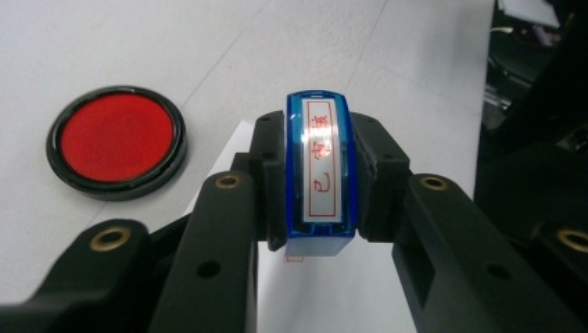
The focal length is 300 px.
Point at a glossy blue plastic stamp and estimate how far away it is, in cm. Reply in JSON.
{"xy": [321, 203], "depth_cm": 8.8}
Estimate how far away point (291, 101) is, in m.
0.09
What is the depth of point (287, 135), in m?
0.09
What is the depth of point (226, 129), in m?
0.19
